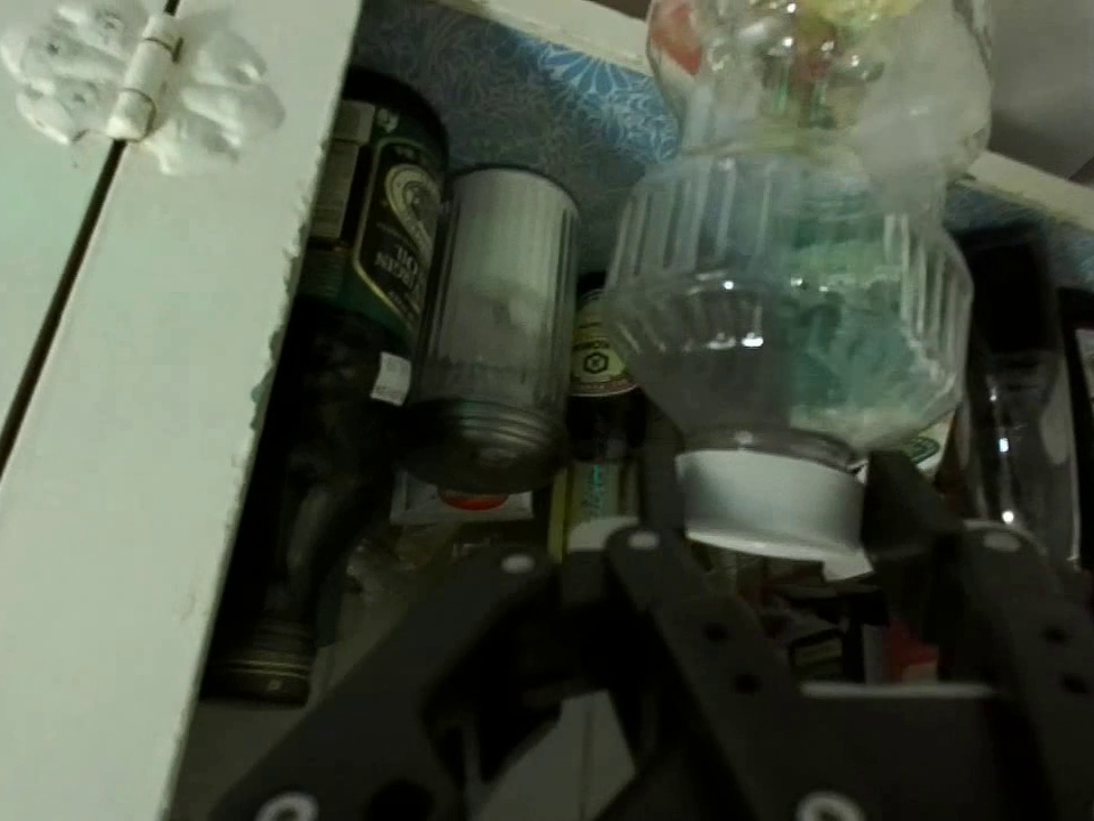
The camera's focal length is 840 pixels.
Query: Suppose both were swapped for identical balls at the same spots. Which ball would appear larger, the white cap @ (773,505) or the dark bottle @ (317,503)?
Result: the white cap
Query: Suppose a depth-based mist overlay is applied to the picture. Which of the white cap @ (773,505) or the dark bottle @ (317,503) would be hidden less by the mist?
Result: the white cap
